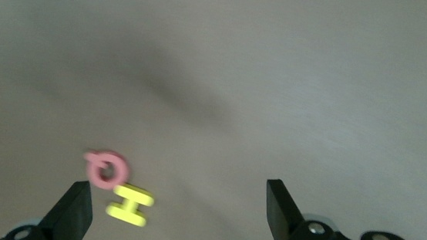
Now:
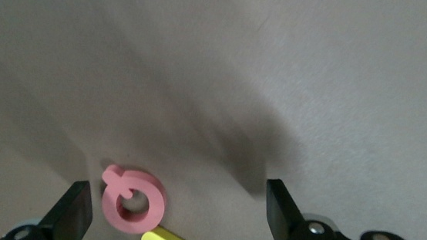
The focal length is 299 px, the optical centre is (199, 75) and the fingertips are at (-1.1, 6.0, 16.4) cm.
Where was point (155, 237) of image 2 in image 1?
[125, 189]
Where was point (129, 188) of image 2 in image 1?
[104, 161]
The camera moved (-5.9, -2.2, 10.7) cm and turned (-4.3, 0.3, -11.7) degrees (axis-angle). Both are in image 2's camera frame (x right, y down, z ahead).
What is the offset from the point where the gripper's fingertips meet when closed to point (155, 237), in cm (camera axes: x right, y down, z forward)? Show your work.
In image 1: (125, 189)
Lens distortion: small
Corrected for the turn = (125, 189) rotated by (4.3, -0.3, 11.7) degrees = (106, 147)
Shift in y = 147 - 237 = -90 px
Pixels from centre = 147 - 75 = 72 px
Depth = (focal length * move down - pixels from centre * move ahead) / shift = (299 * (-2.2) - 72 * 10.7) / (-90) = (-657.8 - 770.4) / (-90) = -1428.2 / (-90) = 15.9 cm
Right of the camera = (x - centre x) * depth / focal length = (155 - 199) * 15.9 / 299 = -2.3 cm
Down from the camera = (y - centre y) * depth / focal length = (237 - 75) * 15.9 / 299 = 8.6 cm
From the fingertips = (right, down, depth) - fingertips = (-2.3, 8.6, 15.9) - (-1.1, 6.0, 16.4) = (-1.2, 2.6, -0.5) cm
Between the fingers? no
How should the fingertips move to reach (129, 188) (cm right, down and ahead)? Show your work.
In image 1: (104, 161)
Lens distortion: small
Corrected for the turn = (104, 161) rotated by (4.3, -0.3, 11.7) degrees = (91, 117)
Shift in y = 117 - 188 = -71 px
Pixels from centre = 117 - 75 = 42 px
Depth = (focal length * move down - pixels from centre * move ahead) / shift = (299 * (-2.2) - 42 * 10.7) / (-71) = (-657.8 - 449.4) / (-71) = -1107.2 / (-71) = 15.6 cm
Right of the camera = (x - centre x) * depth / focal length = (129 - 199) * 15.6 / 299 = -3.7 cm
Down from the camera = (y - centre y) * depth / focal length = (188 - 75) * 15.6 / 299 = 5.9 cm
From the fingertips = (right, down, depth) - fingertips = (-3.7, 5.9, 15.6) - (-1.1, 6.0, 16.4) = (-2.6, -0.1, -0.8) cm
Between the fingers? maybe
